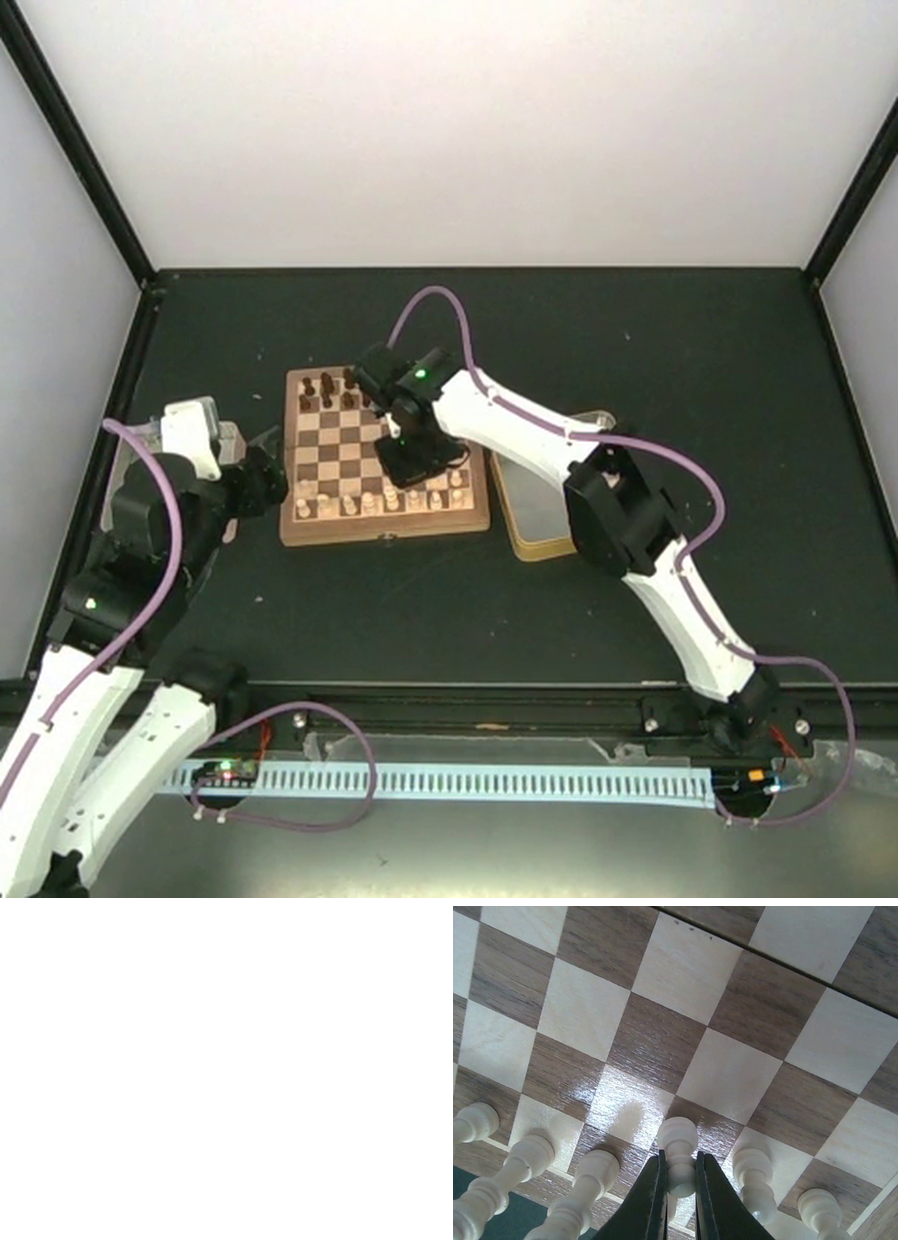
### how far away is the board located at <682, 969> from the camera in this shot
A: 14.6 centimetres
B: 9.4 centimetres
B

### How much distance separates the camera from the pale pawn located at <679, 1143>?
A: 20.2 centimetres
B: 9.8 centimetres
B

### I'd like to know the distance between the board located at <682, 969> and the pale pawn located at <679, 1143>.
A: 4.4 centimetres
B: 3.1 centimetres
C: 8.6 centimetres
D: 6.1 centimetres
D

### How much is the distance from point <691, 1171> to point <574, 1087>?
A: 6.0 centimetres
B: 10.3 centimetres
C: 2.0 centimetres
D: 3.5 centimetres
A

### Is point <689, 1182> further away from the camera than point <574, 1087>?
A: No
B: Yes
A

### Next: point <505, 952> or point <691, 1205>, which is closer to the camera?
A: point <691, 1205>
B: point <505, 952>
B

